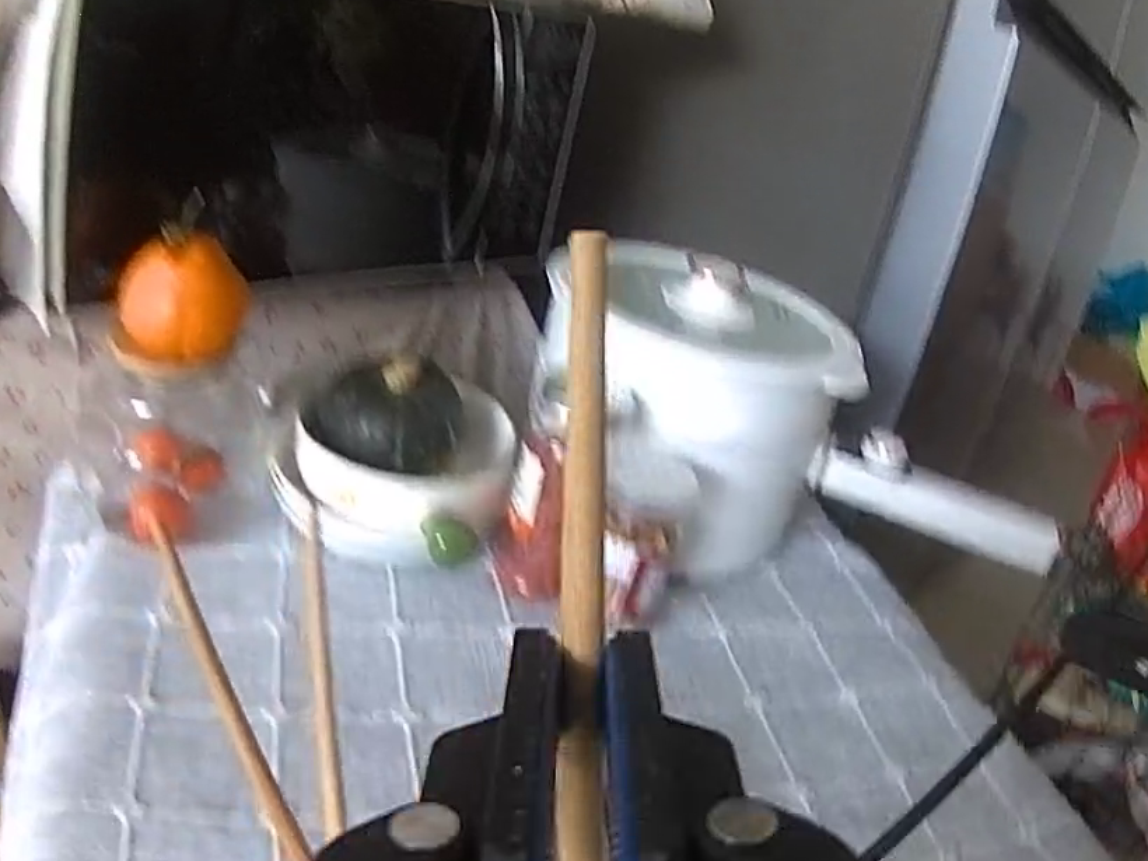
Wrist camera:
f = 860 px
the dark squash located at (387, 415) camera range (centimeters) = 54.1
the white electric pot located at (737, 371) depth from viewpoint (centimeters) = 52.6
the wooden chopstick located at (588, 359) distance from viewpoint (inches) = 5.8
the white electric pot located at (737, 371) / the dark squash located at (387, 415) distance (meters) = 0.222
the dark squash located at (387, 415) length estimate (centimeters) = 10.6
